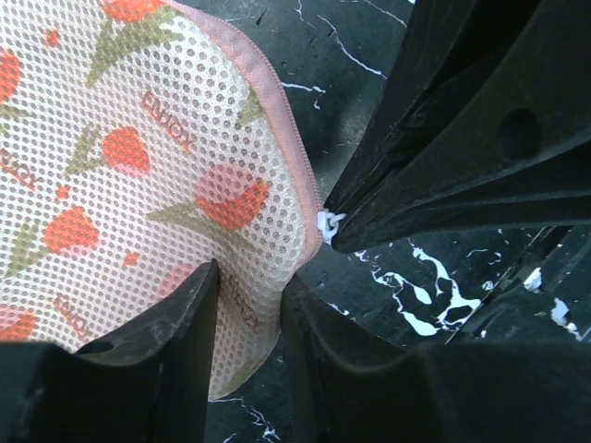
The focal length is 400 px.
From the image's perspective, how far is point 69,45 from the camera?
12.2 cm

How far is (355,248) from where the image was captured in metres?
0.128

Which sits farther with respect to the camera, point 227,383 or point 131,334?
point 227,383

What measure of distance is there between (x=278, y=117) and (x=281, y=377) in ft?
0.543

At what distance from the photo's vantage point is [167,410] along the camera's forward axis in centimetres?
6.3

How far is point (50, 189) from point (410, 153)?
0.416ft

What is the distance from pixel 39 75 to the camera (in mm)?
128

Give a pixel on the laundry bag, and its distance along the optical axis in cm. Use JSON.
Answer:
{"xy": [53, 157], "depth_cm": 13.9}

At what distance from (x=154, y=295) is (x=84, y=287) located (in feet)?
0.098

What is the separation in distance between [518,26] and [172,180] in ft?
0.336

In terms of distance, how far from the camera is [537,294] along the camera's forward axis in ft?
0.860

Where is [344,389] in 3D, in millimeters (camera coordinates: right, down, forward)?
(6, 19, 46)

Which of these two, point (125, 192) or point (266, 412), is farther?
point (266, 412)

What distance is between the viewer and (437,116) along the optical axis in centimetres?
9.6

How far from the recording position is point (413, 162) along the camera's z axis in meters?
0.094

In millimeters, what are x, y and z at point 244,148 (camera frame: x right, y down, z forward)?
(-15, -22, 118)

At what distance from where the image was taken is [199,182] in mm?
128

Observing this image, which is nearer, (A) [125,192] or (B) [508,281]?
(A) [125,192]
